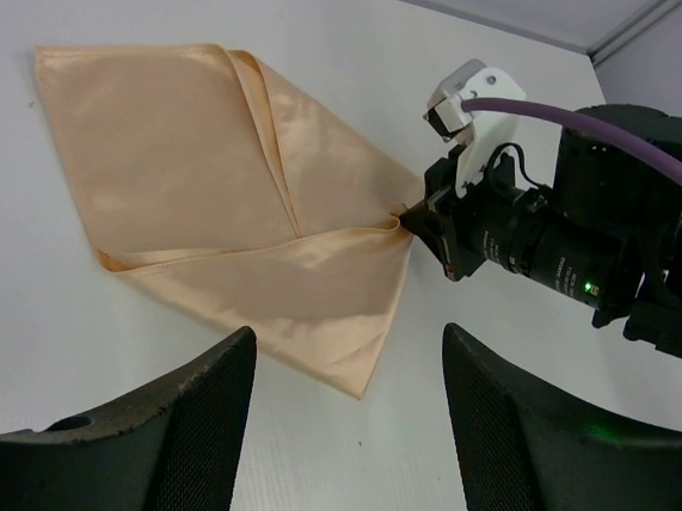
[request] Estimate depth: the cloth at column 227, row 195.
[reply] The camera is 15.3 inches from the cloth at column 227, row 195.
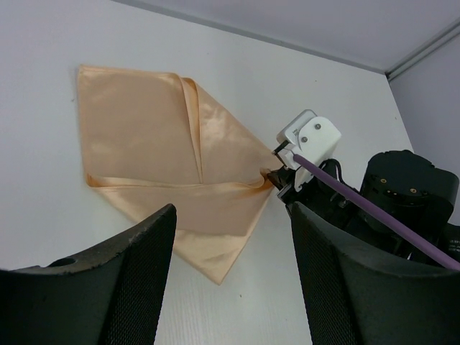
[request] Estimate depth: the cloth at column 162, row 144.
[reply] The camera is 16.5 inches from the cloth at column 162, row 144.
